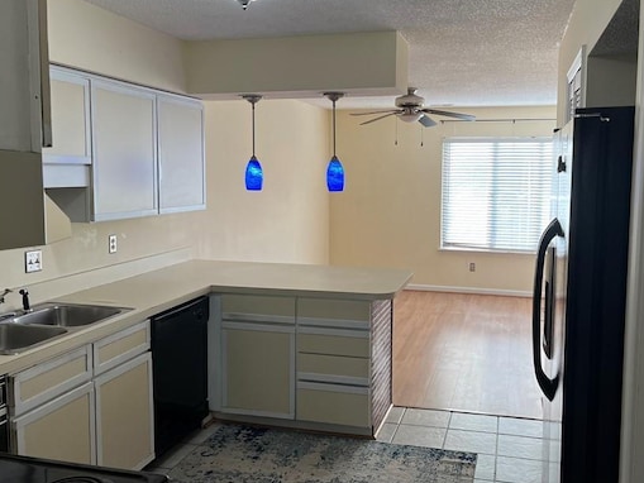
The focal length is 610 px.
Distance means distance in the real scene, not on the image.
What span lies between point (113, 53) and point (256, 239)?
274 cm

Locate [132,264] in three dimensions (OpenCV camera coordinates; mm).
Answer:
(-1212, 149, 3983)

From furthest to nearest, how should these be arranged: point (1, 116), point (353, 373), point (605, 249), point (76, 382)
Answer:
1. point (353, 373)
2. point (76, 382)
3. point (605, 249)
4. point (1, 116)

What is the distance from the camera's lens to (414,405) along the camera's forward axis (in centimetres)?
424

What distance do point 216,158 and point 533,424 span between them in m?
3.12

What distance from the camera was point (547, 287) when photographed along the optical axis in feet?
6.55

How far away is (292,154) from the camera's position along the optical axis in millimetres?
6791

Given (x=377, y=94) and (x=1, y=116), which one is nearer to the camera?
(x=1, y=116)

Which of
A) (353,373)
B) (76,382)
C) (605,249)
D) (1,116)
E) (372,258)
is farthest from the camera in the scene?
(372,258)

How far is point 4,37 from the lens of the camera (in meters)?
0.79

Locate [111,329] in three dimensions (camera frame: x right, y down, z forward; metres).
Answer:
(-0.96, 0.40, 2.86)

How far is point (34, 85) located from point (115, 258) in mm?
3153

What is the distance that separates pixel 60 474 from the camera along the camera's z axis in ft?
5.04

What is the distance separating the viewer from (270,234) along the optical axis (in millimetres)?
6236

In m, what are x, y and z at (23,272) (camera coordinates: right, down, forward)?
(-1.49, 0.15, 3.13)

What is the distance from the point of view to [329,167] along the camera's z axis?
3.92m

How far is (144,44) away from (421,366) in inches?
128

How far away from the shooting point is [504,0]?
2897 millimetres

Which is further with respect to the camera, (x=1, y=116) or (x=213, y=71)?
(x=213, y=71)

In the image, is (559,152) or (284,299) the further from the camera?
(284,299)

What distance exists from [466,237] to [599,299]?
6.70 metres

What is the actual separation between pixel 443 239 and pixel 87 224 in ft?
17.8

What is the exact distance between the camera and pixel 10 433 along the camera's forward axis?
238 centimetres
